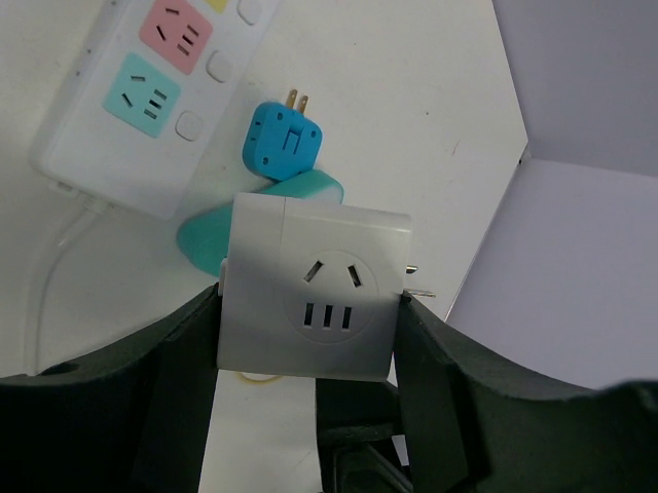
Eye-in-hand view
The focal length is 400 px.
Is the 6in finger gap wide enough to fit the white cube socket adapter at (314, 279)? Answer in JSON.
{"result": true}
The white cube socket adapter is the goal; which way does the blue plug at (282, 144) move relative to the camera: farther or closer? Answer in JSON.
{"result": "closer"}
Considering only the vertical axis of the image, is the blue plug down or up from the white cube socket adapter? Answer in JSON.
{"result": "up"}
